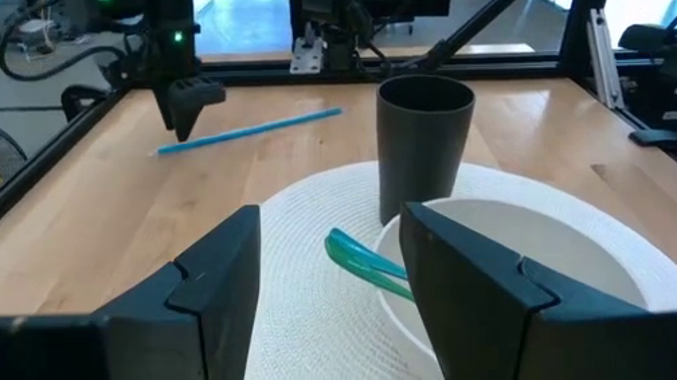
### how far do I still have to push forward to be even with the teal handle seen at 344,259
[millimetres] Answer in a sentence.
The forward distance from the fingertips along the tool axis to the teal handle seen at 344,259 is 114 mm.

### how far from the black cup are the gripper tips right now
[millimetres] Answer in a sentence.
The gap from the gripper tips to the black cup is around 257 mm.

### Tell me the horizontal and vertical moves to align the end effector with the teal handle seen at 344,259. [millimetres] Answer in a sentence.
Relative to where the gripper currently aims, the teal handle seen at 344,259 lies 22 mm to the right and 92 mm down.

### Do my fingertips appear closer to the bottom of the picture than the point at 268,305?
No.

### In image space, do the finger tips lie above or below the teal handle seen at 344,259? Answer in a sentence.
In the photo, the finger tips are above the teal handle seen at 344,259.

